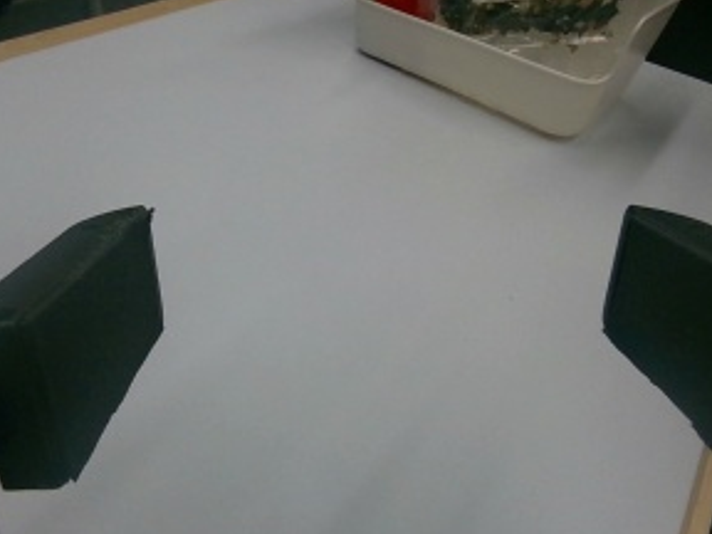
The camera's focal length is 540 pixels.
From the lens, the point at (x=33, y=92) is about 375 millimeters away.
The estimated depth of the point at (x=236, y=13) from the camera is 520 millimeters.
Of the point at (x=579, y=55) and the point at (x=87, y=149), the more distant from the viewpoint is the point at (x=579, y=55).
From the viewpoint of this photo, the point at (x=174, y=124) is 364 millimeters away.
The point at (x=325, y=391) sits 231 millimeters from the camera.
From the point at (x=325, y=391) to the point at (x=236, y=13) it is 430 millimeters.
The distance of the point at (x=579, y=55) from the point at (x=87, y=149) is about 390 millimeters.
